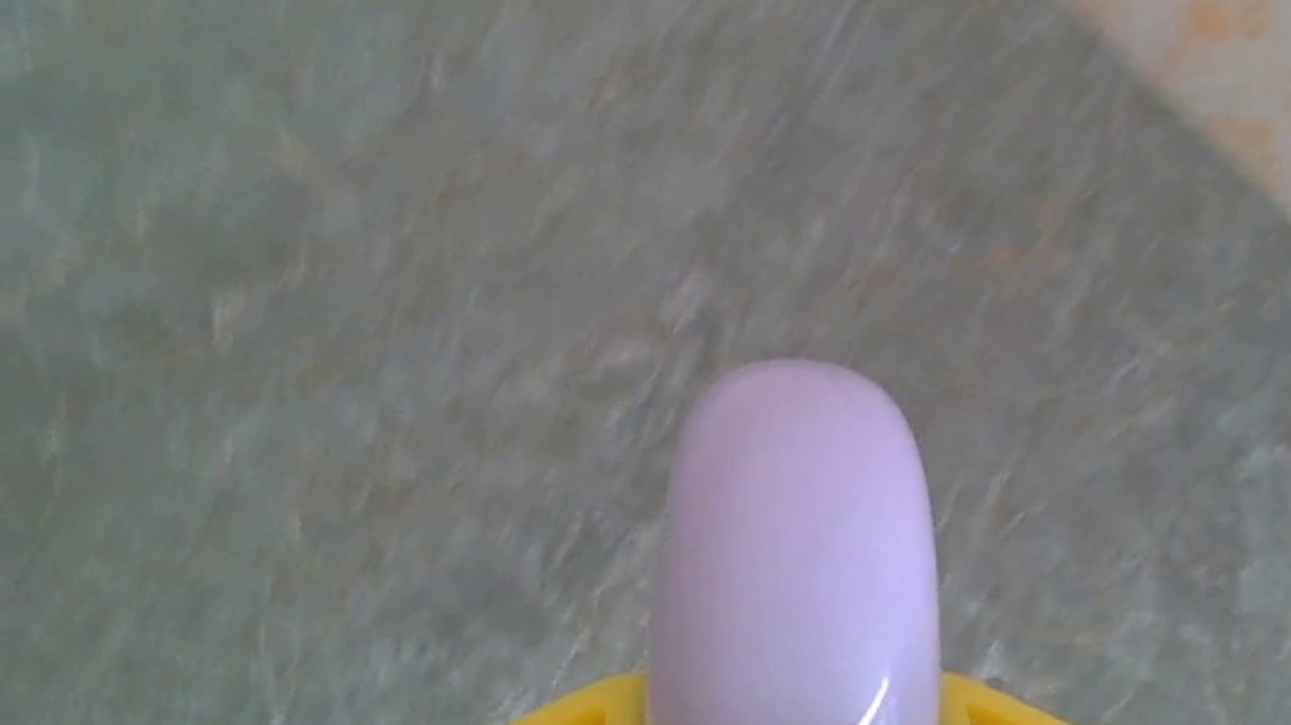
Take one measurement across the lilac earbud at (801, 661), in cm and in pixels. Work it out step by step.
Physical span ≈ 1.9 cm
Endpoints: (652, 661), (939, 661)
Span in pixels = 939 − 652 = 287 px
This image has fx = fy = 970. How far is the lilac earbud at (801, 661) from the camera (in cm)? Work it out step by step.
Distance = focal length × physical span ÷ span in pixels = 970 × 1.9 ÷ 287 = 6.4 cm
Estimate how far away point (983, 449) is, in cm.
34.4
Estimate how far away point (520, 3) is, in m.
0.382
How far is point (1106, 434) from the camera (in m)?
0.371
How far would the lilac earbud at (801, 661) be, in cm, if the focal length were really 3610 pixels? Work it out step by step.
Distance = focal length × physical span ÷ span in pixels = 3610 × 1.9 ÷ 287 = 23.9 cm
